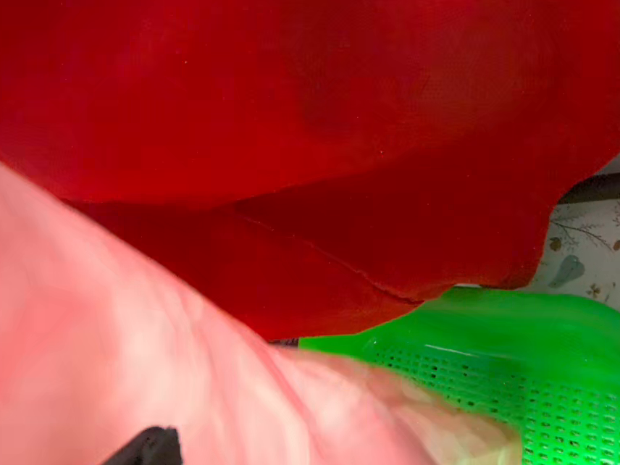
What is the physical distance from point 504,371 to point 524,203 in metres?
0.149

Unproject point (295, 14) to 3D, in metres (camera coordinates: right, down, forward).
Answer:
(-0.004, -0.074, 0.177)

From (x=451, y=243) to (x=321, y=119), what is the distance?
129 mm

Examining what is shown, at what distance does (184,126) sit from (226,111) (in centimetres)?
1.5

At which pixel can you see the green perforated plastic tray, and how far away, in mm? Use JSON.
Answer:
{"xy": [574, 431], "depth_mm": 332}

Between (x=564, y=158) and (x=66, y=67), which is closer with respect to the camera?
(x=66, y=67)

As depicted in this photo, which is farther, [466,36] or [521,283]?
[521,283]

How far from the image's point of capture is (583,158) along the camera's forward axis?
308 millimetres

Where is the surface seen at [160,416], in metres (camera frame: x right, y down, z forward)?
(-0.055, 0.066, 0.219)

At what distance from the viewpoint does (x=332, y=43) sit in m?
0.193

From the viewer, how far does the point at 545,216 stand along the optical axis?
32.4 cm

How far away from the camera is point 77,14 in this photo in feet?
0.553

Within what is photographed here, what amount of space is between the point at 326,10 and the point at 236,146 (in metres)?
0.061

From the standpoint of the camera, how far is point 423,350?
46.6 centimetres

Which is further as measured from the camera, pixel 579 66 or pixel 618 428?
pixel 618 428

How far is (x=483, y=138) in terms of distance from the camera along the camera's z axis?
0.861ft

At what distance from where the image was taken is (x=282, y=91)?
0.628 ft

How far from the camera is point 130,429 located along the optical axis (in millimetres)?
214
